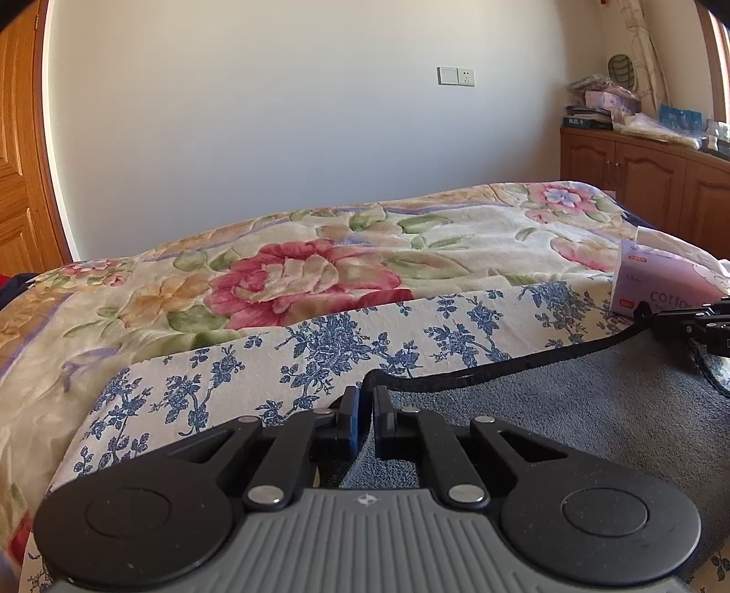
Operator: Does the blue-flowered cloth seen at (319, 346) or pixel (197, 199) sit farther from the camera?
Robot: pixel (197, 199)
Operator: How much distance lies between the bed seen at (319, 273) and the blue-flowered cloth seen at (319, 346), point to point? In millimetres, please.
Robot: approximately 203 mm
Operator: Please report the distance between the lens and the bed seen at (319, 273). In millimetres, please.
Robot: approximately 462 mm
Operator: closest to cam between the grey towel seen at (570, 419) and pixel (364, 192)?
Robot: the grey towel seen at (570, 419)
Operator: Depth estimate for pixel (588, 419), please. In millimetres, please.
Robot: approximately 167 mm
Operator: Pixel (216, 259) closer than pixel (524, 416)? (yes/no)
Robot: no
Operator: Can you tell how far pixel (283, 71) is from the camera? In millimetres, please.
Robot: approximately 1084 mm
